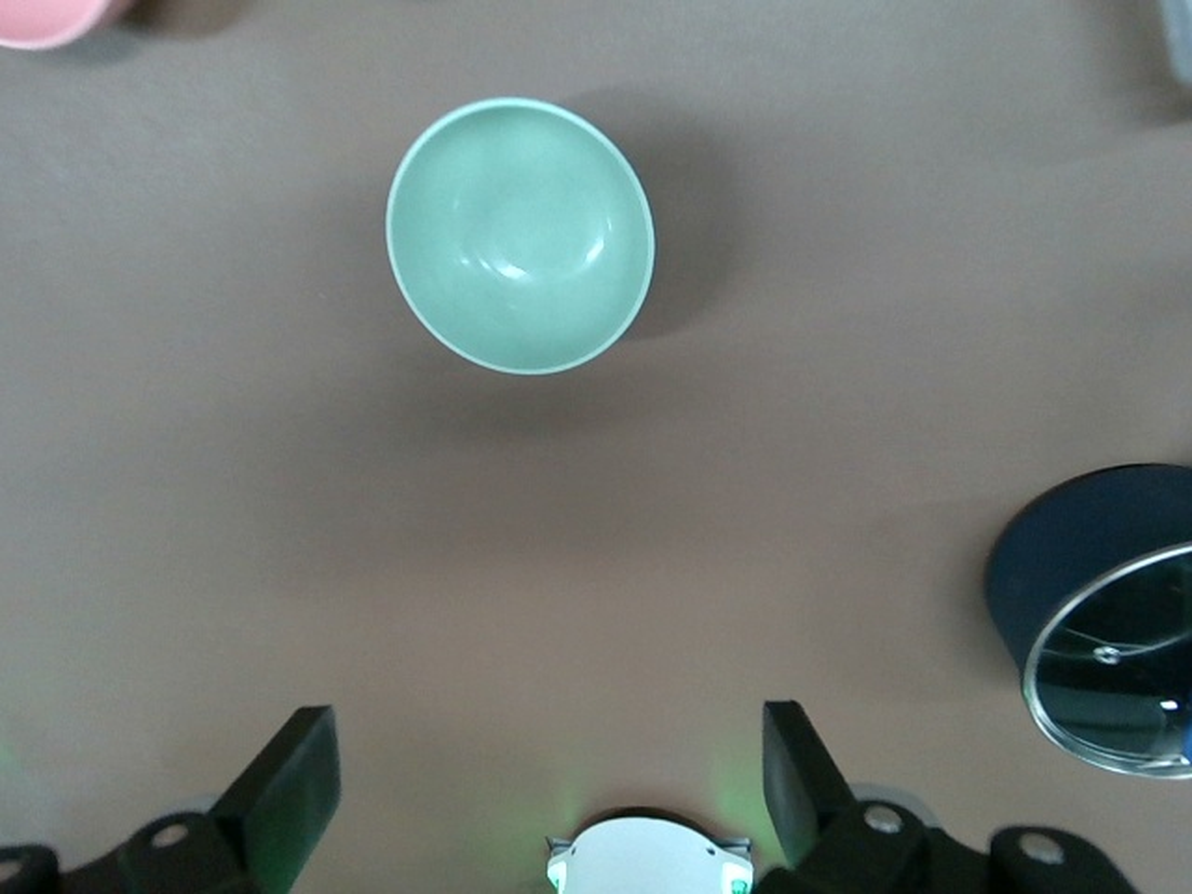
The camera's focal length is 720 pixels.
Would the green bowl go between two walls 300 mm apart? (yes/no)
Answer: Yes.
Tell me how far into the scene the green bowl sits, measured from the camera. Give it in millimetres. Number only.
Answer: 403
